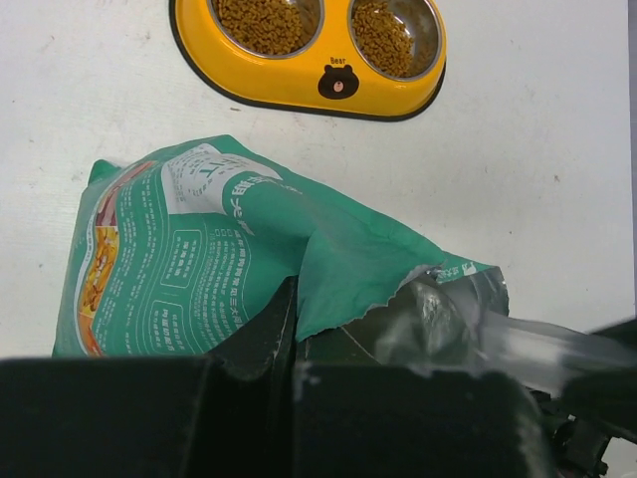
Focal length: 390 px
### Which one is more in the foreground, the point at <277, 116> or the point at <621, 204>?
The point at <277, 116>.

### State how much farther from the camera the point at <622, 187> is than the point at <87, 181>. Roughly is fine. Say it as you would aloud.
Twenty-seven centimetres.

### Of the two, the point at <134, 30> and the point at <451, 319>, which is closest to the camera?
The point at <451, 319>.

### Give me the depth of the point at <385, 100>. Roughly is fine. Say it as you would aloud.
Fifty-one centimetres.

